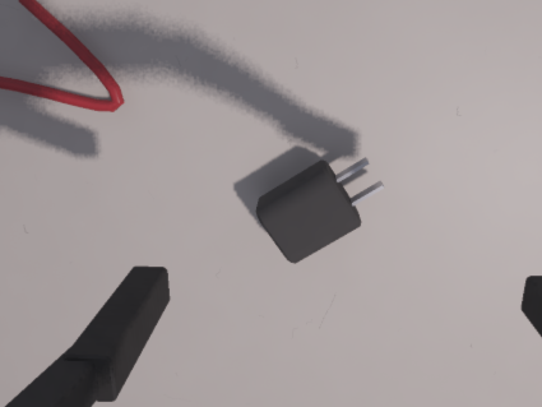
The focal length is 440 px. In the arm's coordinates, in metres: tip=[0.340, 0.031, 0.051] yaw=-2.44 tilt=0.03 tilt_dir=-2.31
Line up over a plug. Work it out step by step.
Plug: pixel (311, 209)
Going straight down, the gripper lands at: (331, 212)
Offset right in the picture ~ -0.008 m
Offset up in the picture ~ 0.001 m
Picture right, in the arm's axes = (cos(yaw), sin(yaw)) = (cos(-2.44), sin(-2.44)) = (-0.764, -0.645)
Picture up, in the arm's axes = (-sin(yaw), cos(yaw)) = (0.645, -0.764)
Move = offset right * picture right + offset up * picture up = -0.008 * (-0.764, -0.645) + 0.001 * (0.645, -0.764) = (0.007, 0.004) m
Target = tip + move = (0.340, 0.031) + (0.007, 0.004) = (0.347, 0.035) m
Length of the move = sqrt(0.007**2 + 0.004**2) = 0.008 m
Lined up to begin with (within 0.02 m)? 0.008 < 0.02, so yes
